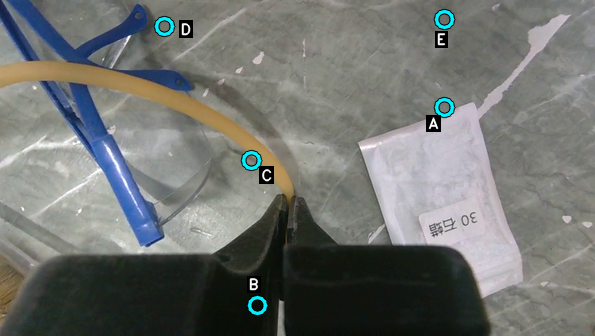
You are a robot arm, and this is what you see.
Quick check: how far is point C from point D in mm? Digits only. 77
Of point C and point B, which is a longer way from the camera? point C
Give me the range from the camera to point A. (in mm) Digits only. 147
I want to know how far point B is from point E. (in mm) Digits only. 151
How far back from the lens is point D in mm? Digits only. 146
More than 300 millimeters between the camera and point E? No
